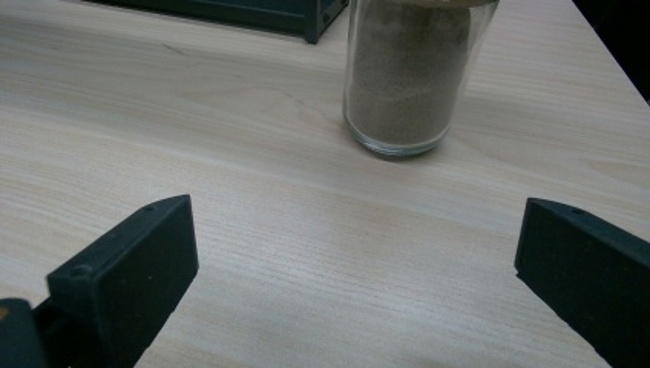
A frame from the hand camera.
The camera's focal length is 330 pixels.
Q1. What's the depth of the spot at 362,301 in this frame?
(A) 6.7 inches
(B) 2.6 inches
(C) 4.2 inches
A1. A

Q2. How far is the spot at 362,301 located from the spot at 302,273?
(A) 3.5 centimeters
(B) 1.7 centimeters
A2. A

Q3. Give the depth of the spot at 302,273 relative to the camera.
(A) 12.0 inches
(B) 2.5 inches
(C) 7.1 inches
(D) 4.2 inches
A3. C

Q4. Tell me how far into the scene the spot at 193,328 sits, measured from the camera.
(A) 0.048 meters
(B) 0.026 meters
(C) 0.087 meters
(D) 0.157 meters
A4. D

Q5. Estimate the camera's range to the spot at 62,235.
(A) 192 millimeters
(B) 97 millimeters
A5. A

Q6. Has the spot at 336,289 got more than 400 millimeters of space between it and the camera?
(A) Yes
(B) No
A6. B

